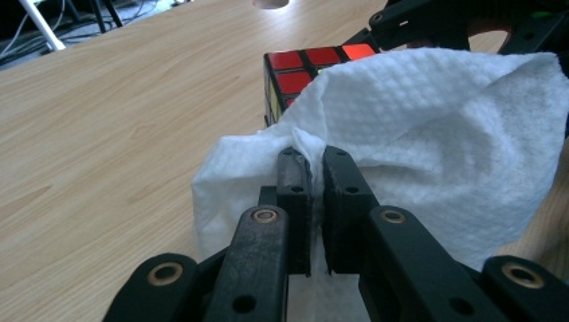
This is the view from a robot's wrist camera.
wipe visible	Yes.
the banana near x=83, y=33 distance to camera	No banana visible.
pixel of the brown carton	Not found.
